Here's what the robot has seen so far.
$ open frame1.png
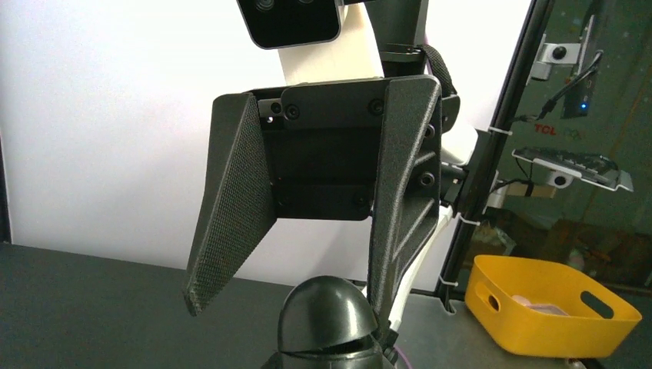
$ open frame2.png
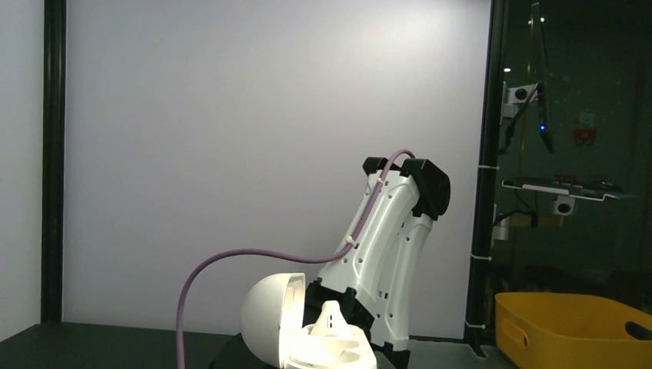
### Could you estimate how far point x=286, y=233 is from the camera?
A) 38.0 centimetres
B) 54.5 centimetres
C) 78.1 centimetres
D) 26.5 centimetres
C

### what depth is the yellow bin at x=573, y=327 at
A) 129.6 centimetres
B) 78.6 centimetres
B

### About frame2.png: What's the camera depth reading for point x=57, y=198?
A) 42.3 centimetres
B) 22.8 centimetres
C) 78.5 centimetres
C

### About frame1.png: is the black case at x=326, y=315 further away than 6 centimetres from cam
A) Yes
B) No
A

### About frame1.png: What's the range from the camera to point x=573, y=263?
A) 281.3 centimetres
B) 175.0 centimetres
A

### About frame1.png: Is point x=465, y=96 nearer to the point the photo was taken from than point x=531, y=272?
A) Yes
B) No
A

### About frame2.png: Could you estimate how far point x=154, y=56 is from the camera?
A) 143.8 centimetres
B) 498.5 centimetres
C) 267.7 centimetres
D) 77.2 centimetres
D

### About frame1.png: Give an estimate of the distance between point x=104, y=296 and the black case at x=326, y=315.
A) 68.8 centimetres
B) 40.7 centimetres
A

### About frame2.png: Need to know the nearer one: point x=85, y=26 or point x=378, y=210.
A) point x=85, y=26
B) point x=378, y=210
B

